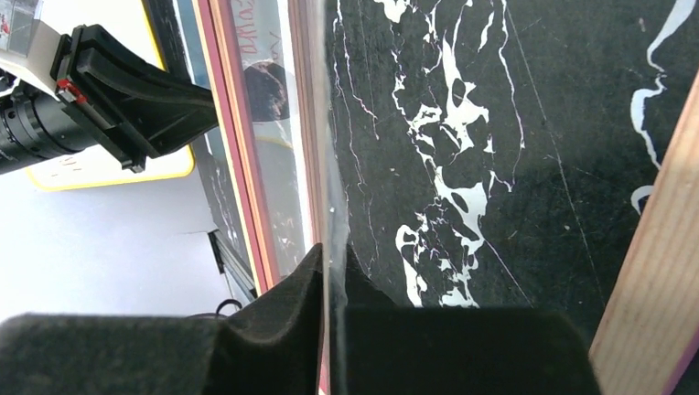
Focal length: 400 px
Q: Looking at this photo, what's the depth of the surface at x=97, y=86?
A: 28.4 cm
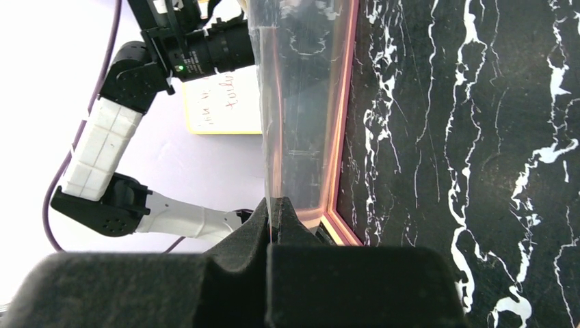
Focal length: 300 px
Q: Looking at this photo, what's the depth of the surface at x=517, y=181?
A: 18.2 cm
